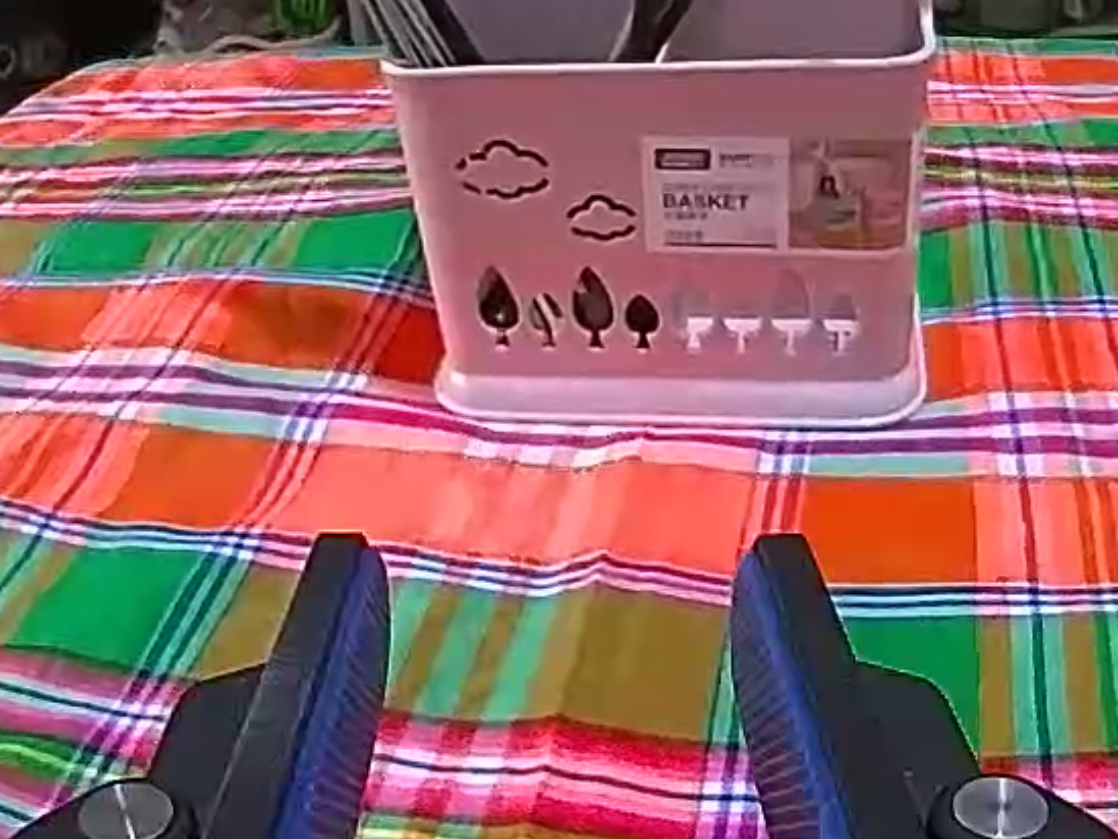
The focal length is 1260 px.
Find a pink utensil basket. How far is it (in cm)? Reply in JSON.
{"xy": [687, 239], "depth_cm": 34.1}
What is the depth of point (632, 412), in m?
0.365
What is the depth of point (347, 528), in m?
0.331
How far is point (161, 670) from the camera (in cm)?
28.5
